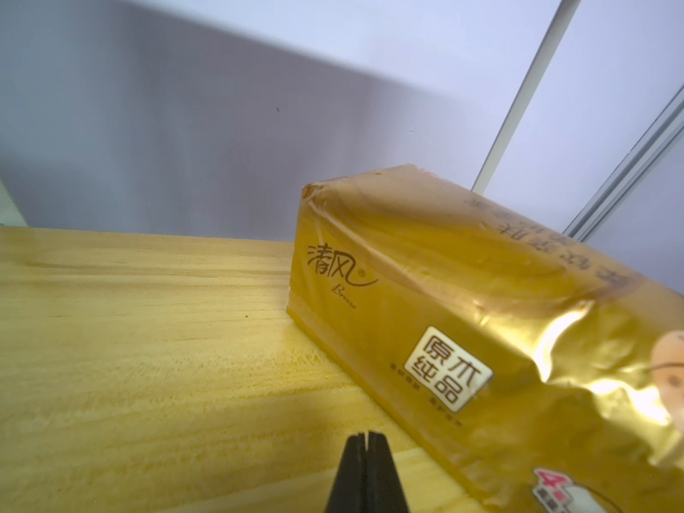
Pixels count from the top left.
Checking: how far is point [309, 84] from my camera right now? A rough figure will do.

29cm

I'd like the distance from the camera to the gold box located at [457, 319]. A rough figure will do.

8cm

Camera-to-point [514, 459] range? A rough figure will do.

9cm

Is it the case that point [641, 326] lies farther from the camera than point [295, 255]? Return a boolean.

False

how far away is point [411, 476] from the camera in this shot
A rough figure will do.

11cm

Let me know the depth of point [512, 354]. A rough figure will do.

8cm

